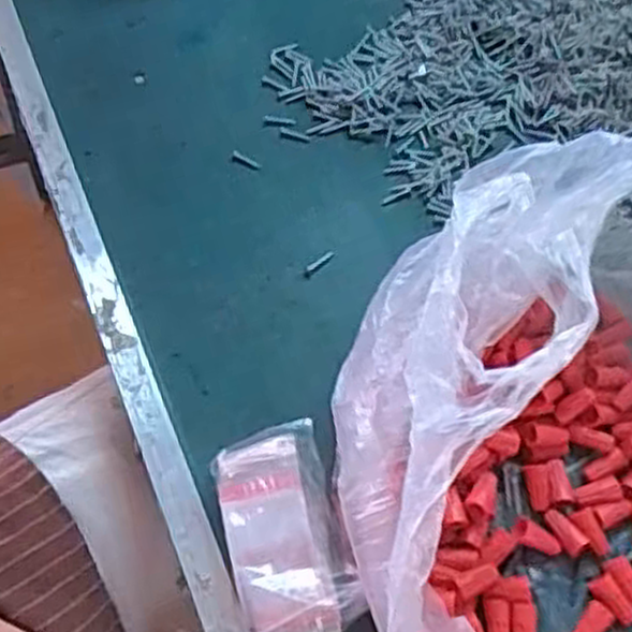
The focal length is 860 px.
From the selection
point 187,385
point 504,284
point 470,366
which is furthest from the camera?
point 187,385

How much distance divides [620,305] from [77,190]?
1.077 ft

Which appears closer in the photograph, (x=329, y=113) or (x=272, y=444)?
(x=272, y=444)

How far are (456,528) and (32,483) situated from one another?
0.220 meters

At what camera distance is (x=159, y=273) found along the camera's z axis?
0.507 meters

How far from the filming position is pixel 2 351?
135.5cm

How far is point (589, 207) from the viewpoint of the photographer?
1.430 ft

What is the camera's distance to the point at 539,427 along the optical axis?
458 mm

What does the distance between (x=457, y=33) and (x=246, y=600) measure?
1.306ft

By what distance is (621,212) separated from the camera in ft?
1.563

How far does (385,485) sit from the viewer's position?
38.7 cm

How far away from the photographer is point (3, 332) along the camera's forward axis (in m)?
1.352

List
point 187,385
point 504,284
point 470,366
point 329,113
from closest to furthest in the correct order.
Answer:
1. point 470,366
2. point 504,284
3. point 187,385
4. point 329,113

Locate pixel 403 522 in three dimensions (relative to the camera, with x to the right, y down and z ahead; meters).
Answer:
(0.033, 0.079, 0.350)

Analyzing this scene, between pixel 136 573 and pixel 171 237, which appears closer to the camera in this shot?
pixel 136 573

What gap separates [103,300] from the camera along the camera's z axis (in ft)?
1.611

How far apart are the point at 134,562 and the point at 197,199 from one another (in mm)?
218

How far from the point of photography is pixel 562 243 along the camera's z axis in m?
0.407

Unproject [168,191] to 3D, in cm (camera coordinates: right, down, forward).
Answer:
(-9.4, -8.0, 53.6)

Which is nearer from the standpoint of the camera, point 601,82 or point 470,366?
point 470,366

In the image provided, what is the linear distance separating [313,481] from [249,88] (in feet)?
0.892

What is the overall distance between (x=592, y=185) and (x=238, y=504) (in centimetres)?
23.4

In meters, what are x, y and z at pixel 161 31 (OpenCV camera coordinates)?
(-0.112, -0.206, 0.596)
